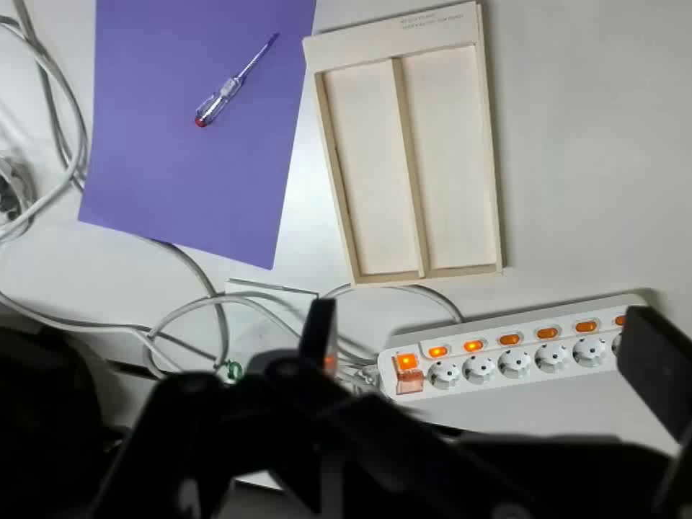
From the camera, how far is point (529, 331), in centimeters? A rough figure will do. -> Approximately 59 centimeters.
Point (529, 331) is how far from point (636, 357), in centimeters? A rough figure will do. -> Best guess: 47 centimeters.
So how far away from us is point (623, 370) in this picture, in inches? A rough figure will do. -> Maybe 6 inches.
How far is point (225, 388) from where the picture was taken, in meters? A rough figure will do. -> 0.11 meters or so.
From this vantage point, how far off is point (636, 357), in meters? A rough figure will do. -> Around 0.14 meters.
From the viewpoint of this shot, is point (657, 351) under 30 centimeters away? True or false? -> true
